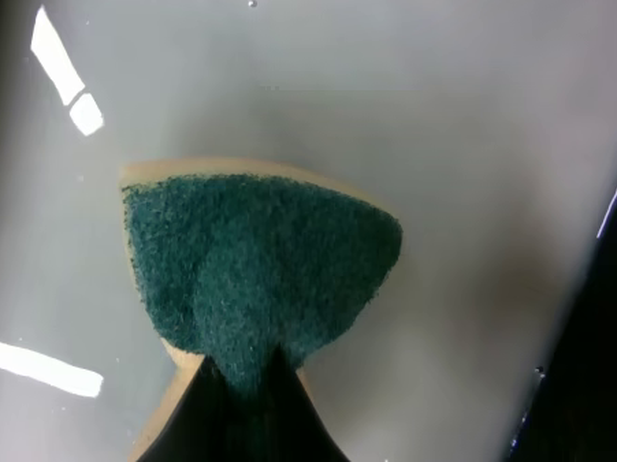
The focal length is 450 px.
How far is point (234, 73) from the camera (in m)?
0.113
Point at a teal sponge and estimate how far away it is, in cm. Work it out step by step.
Location: (267, 252)
Opposite edges: (171, 343), (295, 180)
Span in the image = sqrt((295 - 171)**2 + (343 - 180)**2) = 205 px
Real span ~ 4.3 cm
Distance = focal length * real span / span in the image = 450 * 4.3 / 205 = 9.4 cm
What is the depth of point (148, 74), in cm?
11.2
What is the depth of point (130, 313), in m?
0.124
